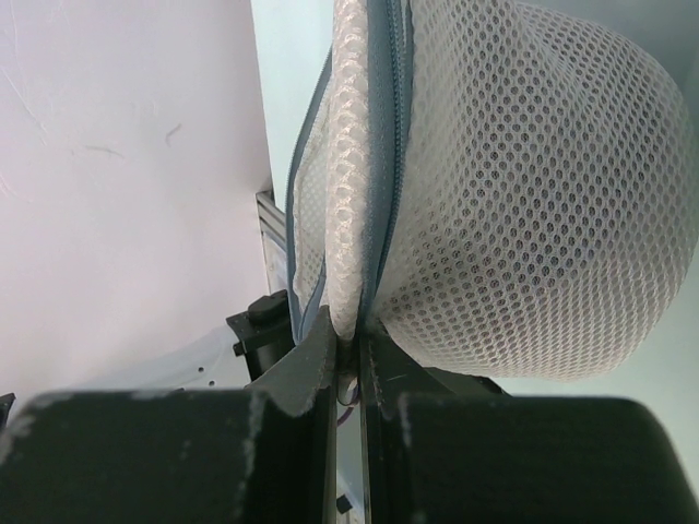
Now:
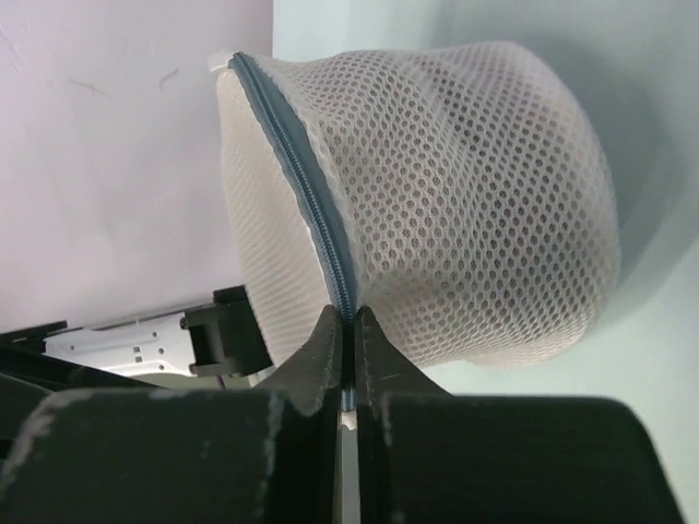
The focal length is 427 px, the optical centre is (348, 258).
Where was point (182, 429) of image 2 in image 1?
on the gripper
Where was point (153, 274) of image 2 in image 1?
[178, 319]
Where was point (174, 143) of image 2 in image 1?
[184, 190]
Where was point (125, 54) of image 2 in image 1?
[134, 116]
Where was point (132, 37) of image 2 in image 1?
[139, 101]
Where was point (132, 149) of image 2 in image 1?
[148, 200]
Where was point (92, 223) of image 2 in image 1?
[118, 275]
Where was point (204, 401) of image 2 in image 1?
on the gripper
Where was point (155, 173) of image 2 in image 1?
[170, 220]
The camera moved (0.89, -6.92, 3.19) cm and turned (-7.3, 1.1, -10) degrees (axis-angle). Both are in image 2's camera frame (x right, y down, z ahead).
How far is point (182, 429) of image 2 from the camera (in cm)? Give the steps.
Match in image 1: it moves with the camera, so can't triangulate
Depth by eye ≈ 3.2 cm
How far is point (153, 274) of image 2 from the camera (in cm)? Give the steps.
Match in image 1: (178, 319)
Lens distortion: small
Without the rotation = (178, 319) rotated by (7.3, -1.1, 10) degrees = (166, 234)
Disparity in y = 234 − 274 = -40 px
Pixels from centre = 234 − 258 = -24 px
Depth = (focal length × move down − pixels from centre × move ahead) ÷ disparity = (427 × (-6.92) − (-24) × 3.19) ÷ (-40) = (-2954.84 − (-76.56)) ÷ (-40) = -2878.28 ÷ (-40) = 72.0 cm
